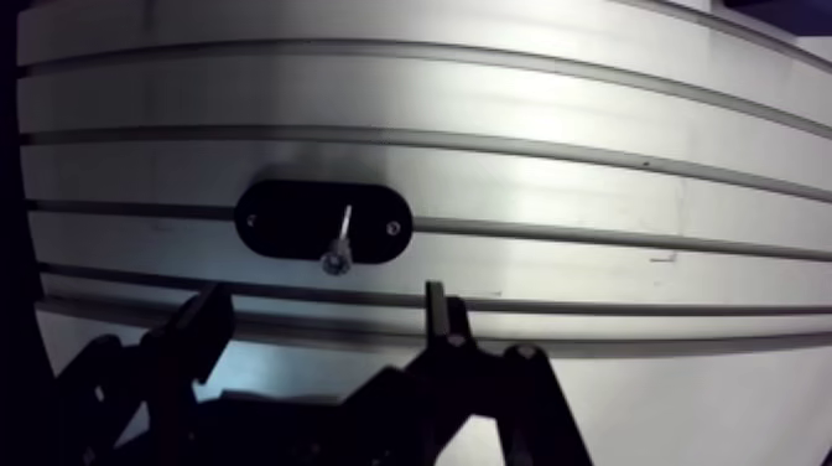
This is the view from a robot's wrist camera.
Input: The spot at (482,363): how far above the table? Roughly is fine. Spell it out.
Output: six inches
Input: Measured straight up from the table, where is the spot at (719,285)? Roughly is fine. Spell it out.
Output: zero inches
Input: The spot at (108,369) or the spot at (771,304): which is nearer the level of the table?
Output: the spot at (771,304)
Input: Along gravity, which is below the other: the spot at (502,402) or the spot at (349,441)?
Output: the spot at (502,402)
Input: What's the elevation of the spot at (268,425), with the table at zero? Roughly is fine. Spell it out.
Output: seven inches
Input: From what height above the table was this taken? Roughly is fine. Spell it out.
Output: ten inches
